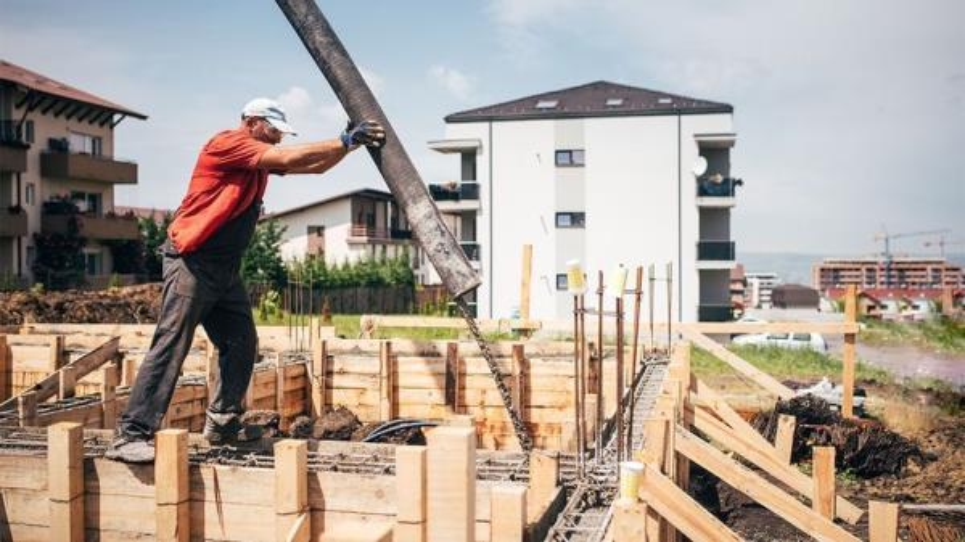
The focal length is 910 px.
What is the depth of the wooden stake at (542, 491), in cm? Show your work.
Edge pixels: (543, 450), (537, 522)
Real size ≈ 37.3 cm
Size in the image = √((543 - 537)² + (522 - 450)²) = 72 px
Distance = focal length × real size / size in the image = 910 × 37.3 / 72 = 471.4 cm
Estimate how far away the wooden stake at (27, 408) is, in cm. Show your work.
Edge pixels: (28, 391), (28, 426)
Real size ≈ 27.0 cm
Size in the image = 426 - 391 = 35 px
Distance = focal length × real size / size in the image = 910 × 27.0 / 35 = 702.0 cm
